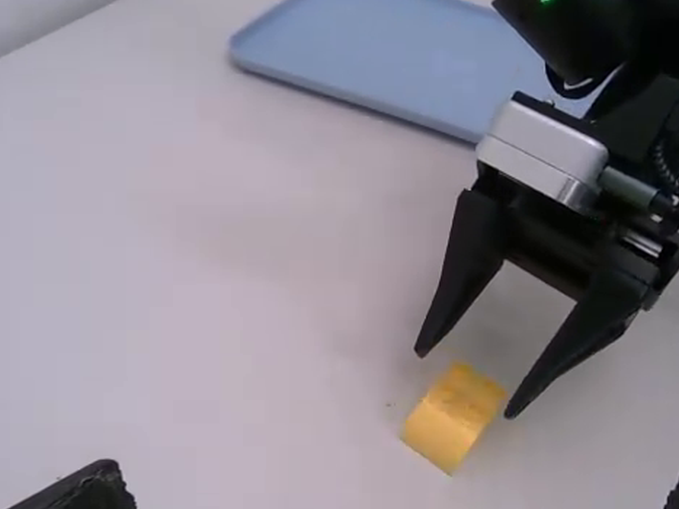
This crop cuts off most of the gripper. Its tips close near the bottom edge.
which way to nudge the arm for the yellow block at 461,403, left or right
right
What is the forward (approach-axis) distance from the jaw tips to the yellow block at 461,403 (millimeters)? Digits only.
149
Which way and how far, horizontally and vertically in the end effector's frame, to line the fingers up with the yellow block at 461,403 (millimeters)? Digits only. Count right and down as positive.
31, 96
